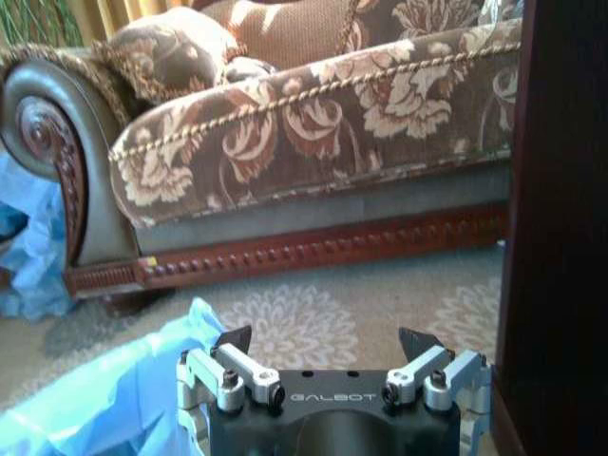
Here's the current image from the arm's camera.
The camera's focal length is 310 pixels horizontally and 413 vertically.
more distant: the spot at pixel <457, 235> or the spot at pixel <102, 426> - the spot at pixel <457, 235>
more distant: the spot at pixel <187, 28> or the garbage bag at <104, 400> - the spot at pixel <187, 28>
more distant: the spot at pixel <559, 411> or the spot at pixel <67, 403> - the spot at pixel <559, 411>
